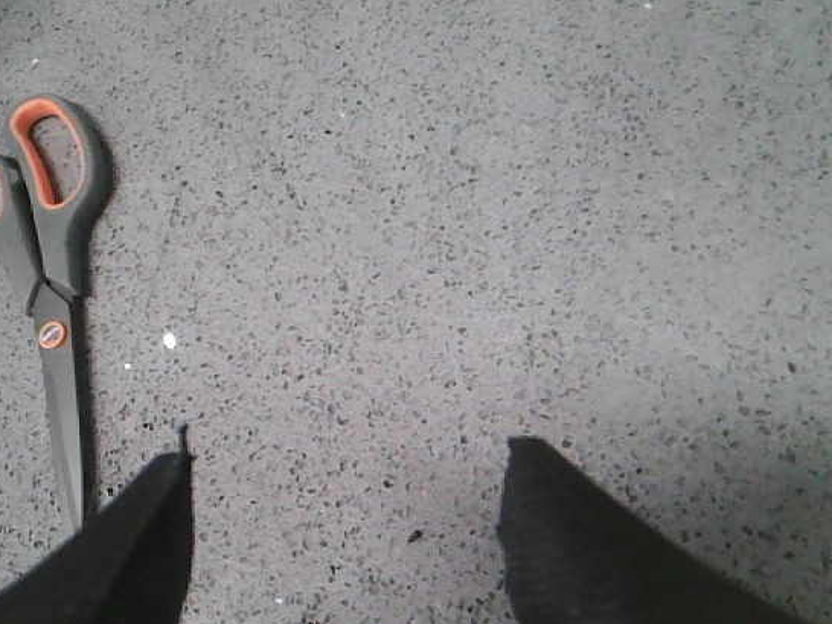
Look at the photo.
> If the end effector travels 9.5 cm straight along where it's pointed, does it stop short of the scissors @ (37,233)?
Yes.
> What lateral offset separates the scissors @ (37,233) from the gripper's fingertips?
12.4 cm left.
